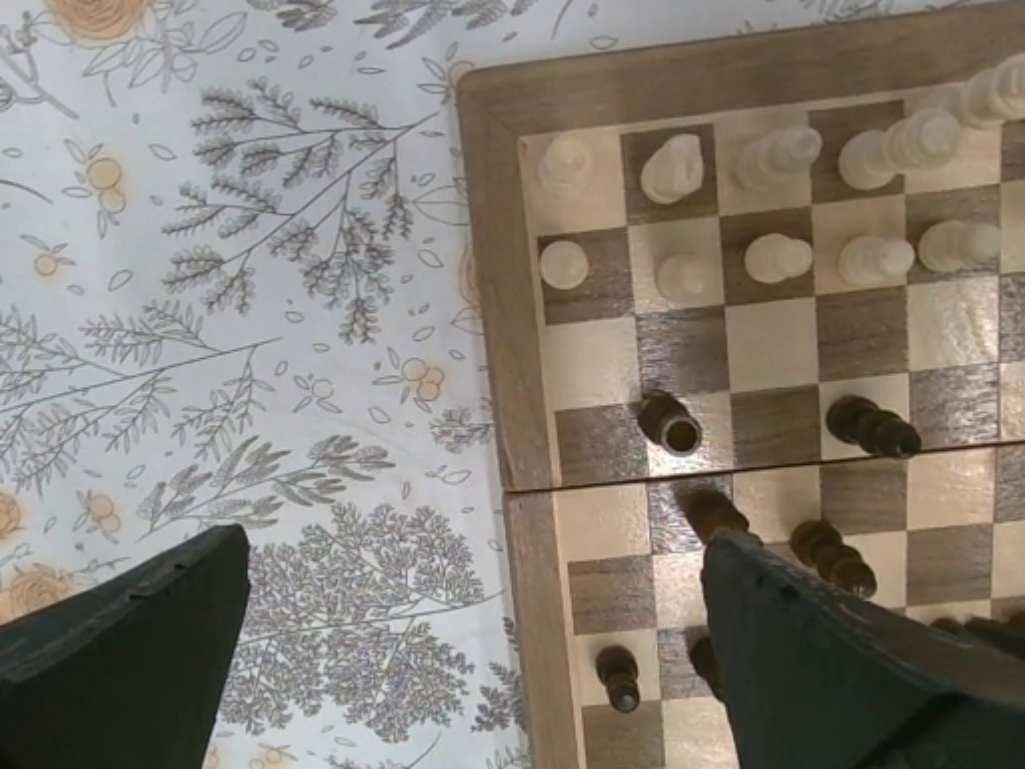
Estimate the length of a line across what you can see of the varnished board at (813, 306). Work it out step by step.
Real span ≈ 14.2 cm
Edges: (785, 33), (830, 458)
Apparent span = √((830 - 785)² + (458 - 33)²) = 427 px
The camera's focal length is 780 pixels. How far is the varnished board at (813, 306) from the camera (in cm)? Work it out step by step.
Distance = focal length × real span / apparent span = 780 × 14.2 / 427 = 25.9 cm
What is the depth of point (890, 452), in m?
0.235
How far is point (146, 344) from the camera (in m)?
0.303
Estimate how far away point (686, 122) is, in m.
0.254
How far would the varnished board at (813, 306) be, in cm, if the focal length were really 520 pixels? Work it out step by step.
Distance = focal length × real span / apparent span = 520 × 14.2 / 427 = 17.3 cm
